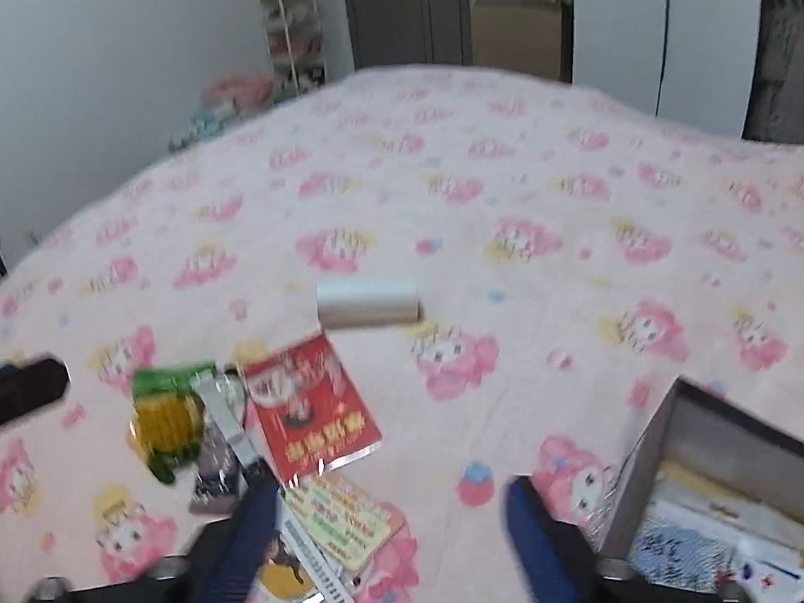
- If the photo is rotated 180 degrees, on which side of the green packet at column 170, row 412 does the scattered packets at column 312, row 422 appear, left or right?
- left
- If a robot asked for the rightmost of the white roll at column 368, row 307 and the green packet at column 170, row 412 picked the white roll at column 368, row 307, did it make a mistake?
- no
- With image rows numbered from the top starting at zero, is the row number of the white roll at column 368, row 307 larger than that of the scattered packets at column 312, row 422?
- no
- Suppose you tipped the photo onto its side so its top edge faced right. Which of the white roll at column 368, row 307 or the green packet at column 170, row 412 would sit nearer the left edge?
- the green packet
